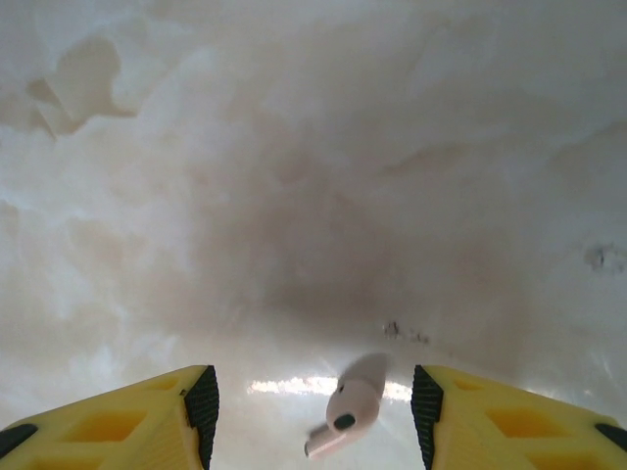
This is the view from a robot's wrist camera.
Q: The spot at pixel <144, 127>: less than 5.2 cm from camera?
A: No
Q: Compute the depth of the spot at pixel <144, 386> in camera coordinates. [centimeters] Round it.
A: 8
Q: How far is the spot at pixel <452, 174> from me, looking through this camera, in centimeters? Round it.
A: 10
